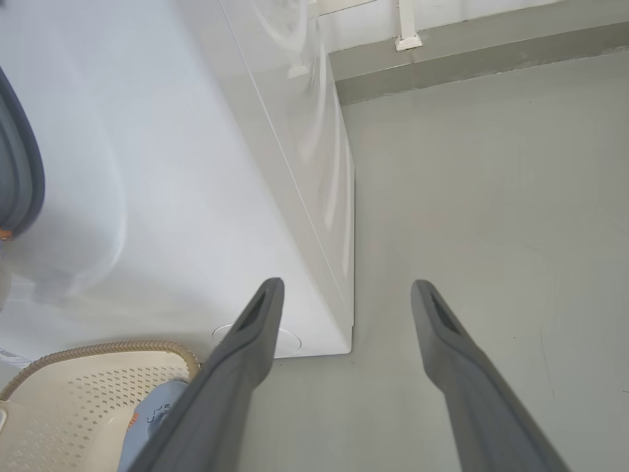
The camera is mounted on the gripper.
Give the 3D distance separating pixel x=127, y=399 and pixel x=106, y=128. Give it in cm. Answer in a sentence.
The distance is about 42.6 cm.
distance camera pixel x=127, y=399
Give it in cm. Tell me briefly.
Roughly 46.0 cm from the viewpoint.
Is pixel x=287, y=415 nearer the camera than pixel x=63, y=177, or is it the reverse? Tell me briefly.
Looks like pixel x=63, y=177.
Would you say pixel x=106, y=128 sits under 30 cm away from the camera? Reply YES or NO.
YES
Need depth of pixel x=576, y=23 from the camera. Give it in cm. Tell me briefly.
Around 65.5 cm.
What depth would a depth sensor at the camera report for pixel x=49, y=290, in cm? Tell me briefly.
33.9 cm.
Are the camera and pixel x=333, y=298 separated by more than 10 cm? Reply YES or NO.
YES
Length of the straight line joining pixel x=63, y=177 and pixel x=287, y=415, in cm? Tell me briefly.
Straight line: 33.8 cm.
